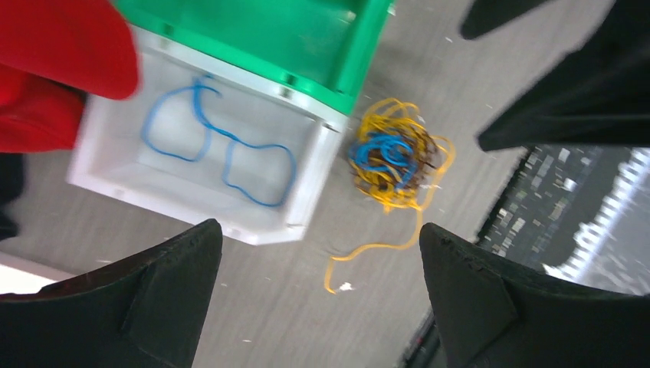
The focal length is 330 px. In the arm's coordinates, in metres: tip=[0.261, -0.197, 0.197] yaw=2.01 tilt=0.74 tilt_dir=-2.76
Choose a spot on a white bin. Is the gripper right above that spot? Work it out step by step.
White bin: at (114, 184)
Spot straight below the gripper: (312, 184)
Offset right in the image ≈ -0.146 m
Offset up in the image ≈ 0.005 m
Image right, in the arm's axes = (cos(yaw), sin(yaw)) = (cos(2.01), sin(2.01)) = (-0.425, 0.905)
Image up, in the arm's axes = (-sin(yaw), cos(yaw)) = (-0.905, -0.425)
Move = offset right × image right + offset up × image up = -0.146 × (-0.425, 0.905) + 0.005 × (-0.905, -0.425) = (0.058, -0.134) m
Target = tip + move = (0.261, -0.197) + (0.058, -0.134) = (0.319, -0.331) m
Length of the move = √(0.058² + (-0.134)²) = 0.146 m
Lined up (within 0.02 m)? 0.146 ≥ 0.02, so no
